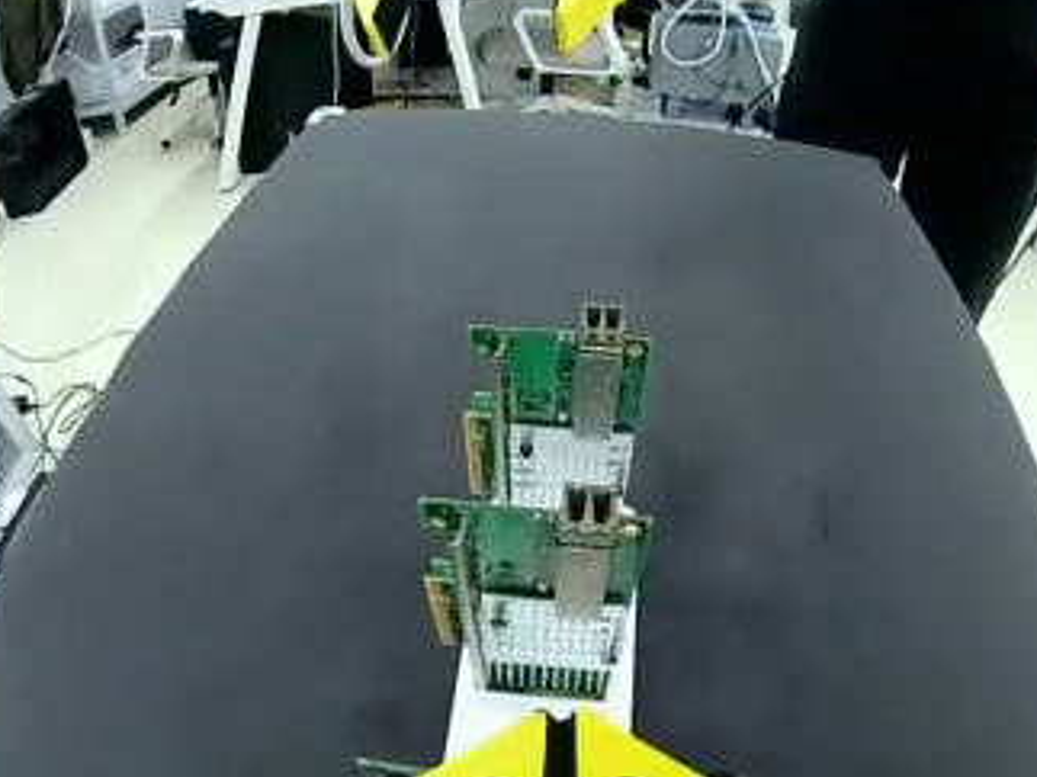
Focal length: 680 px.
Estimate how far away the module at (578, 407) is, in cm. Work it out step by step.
Physical size ≈ 6.7 cm
Opposite edges: (470, 407), (643, 407)
Apparent size = 643 - 470 = 173 px
Distance = focal length · physical size / apparent size = 680 · 6.7 / 173 = 26.3 cm
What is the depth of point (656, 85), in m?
2.25
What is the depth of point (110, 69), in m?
2.40
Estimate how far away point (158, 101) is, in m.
2.87
